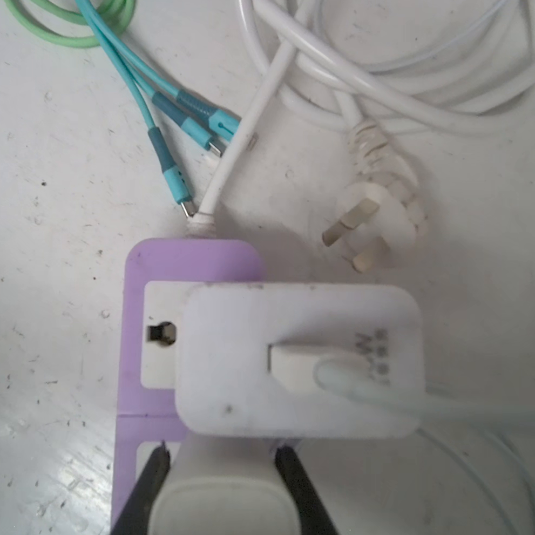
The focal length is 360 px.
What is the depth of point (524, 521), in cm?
14.3
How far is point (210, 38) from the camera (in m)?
0.172
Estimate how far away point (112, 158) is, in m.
0.164
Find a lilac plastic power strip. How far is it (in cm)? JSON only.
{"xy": [205, 261], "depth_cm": 12.6}
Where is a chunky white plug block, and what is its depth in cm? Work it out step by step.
Location: (241, 398)
Edges: (177, 359), (423, 362)
Size in the image = sqrt((423 - 177)^2 + (362 - 359)^2) = 246 px
Real size ≈ 5.0 cm
Distance from the camera = focal length * real size / size in the image = 360 * 5.0 / 246 = 7.3 cm
